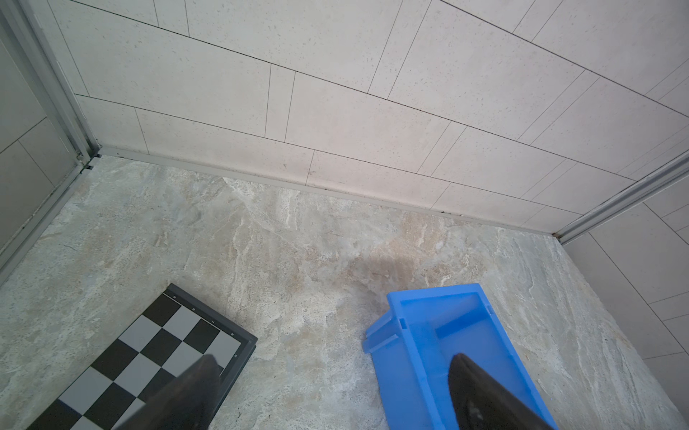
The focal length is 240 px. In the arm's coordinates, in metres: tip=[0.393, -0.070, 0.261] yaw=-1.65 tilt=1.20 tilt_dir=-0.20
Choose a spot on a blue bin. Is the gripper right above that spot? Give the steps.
Blue bin: at (436, 323)
Where the gripper would land: (273, 414)
Offset right in the picture ≈ 0.228 m
Offset up in the picture ≈ 0.109 m
Picture right, in the arm's axes = (cos(yaw), sin(yaw)) = (cos(-1.65), sin(-1.65)) = (-0.079, -0.997)
Picture up, in the arm's axes = (-sin(yaw), cos(yaw)) = (0.997, -0.079)
Move = offset right * picture right + offset up * picture up = 0.228 * (-0.079, -0.997) + 0.109 * (0.997, -0.079) = (0.091, -0.236) m
Goal = tip + move = (0.393, -0.070) + (0.091, -0.236) = (0.484, -0.306) m
Distance to move = sqrt(0.091^2 + (-0.236)^2) = 0.253 m
Lined up (within 0.02 m)? 0.253 >= 0.02, so no
